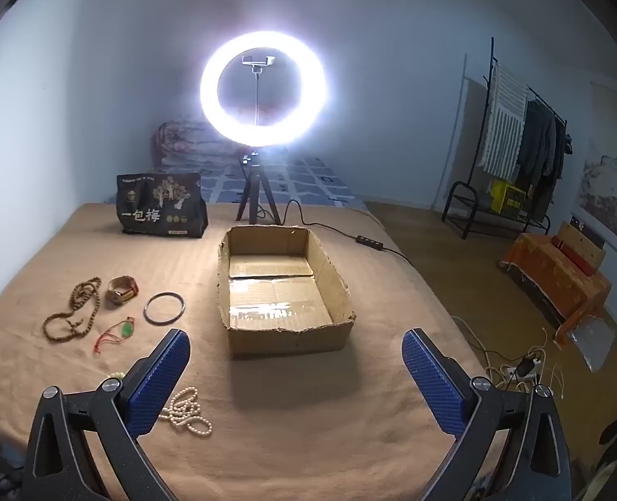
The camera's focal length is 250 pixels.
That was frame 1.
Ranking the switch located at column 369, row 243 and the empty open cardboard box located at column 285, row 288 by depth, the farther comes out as the switch.
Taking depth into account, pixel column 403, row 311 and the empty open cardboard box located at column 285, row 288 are 8.6 inches apart.
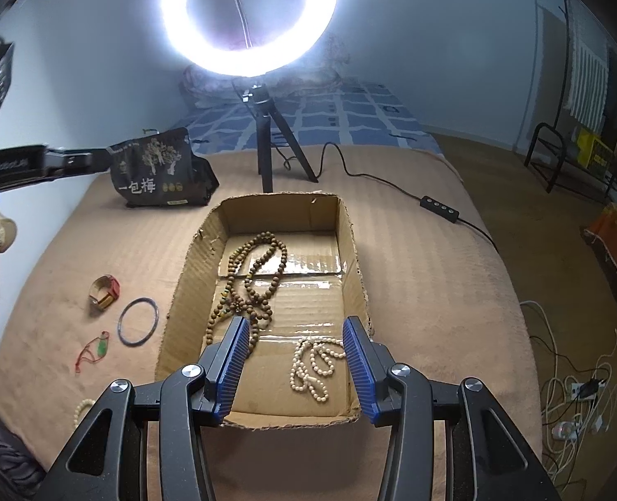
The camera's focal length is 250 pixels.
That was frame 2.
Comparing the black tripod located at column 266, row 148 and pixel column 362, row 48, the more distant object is pixel column 362, row 48.
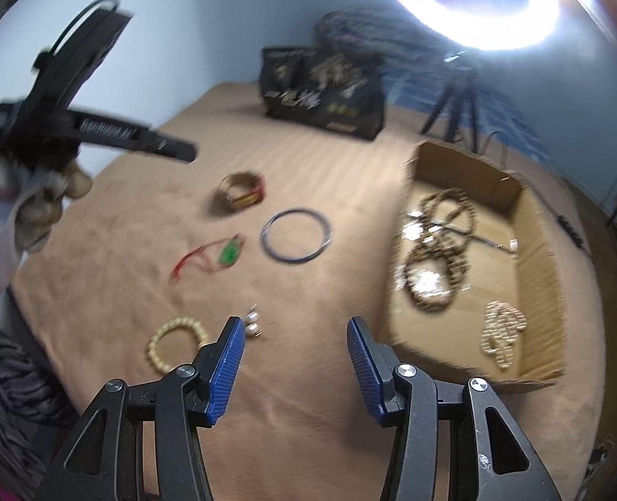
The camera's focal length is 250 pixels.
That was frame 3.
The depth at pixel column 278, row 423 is 6.3 inches.
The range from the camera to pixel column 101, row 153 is 14.9 inches.
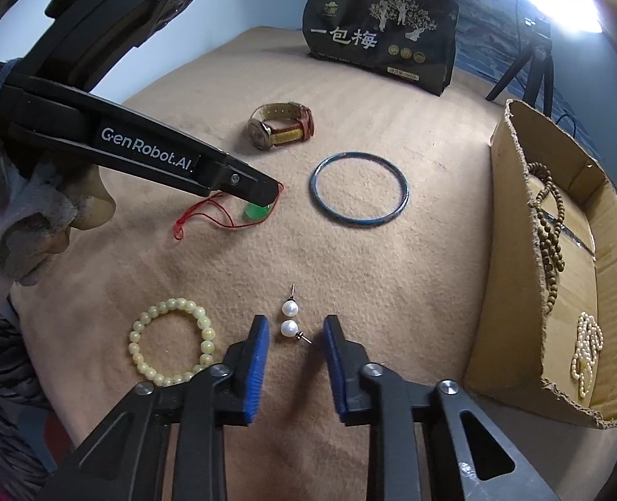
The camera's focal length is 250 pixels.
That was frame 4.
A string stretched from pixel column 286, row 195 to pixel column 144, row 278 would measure 4.6 inches.
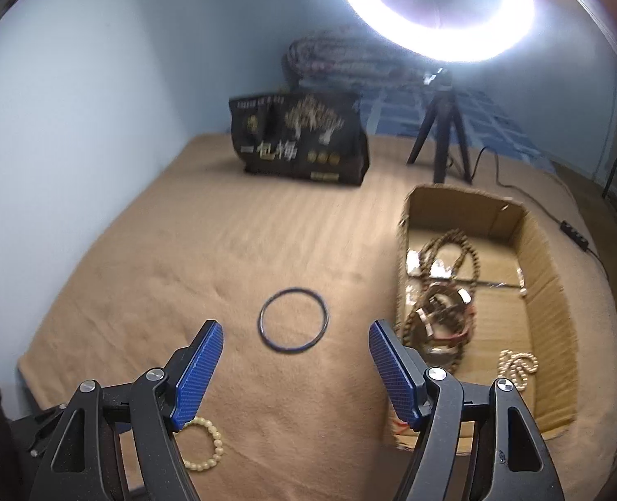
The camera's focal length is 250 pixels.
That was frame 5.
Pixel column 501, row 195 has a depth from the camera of 13.5 inches.
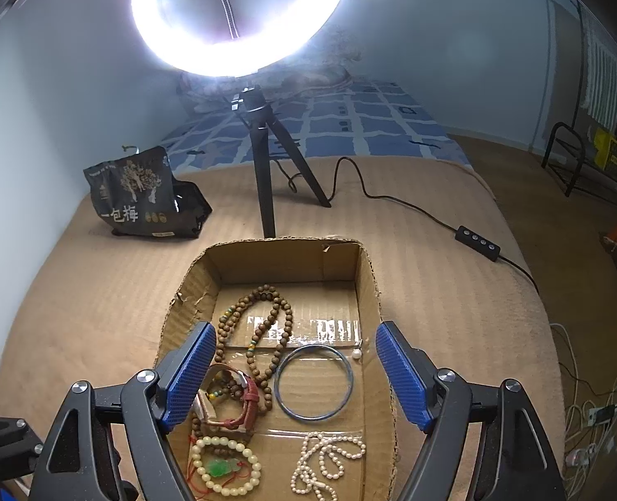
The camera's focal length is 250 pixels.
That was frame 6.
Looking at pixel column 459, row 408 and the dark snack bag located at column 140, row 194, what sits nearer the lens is pixel column 459, row 408.
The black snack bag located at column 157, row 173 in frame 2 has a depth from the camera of 15.7 inches.
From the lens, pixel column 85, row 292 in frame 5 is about 12.2 inches away.
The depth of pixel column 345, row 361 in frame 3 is 7.4 inches.
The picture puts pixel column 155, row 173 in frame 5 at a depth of 21.0 inches.
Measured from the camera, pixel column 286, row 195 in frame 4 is 6.9 inches away.
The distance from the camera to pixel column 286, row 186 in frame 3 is 12.5 inches.
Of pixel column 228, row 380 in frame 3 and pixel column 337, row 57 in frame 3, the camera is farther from pixel column 337, row 57 in frame 3.
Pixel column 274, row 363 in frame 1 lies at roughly 12.0 inches from the camera.
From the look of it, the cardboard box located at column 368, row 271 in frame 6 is 8.4 inches from the camera.
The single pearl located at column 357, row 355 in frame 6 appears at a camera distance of 8.5 inches.
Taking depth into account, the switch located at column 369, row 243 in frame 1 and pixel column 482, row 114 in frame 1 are 87.5 inches apart.
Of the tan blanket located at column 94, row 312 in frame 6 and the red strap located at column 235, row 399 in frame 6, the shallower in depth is the red strap.
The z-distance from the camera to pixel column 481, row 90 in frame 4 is 11.8 inches.
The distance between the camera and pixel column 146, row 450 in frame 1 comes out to 6.5 inches.
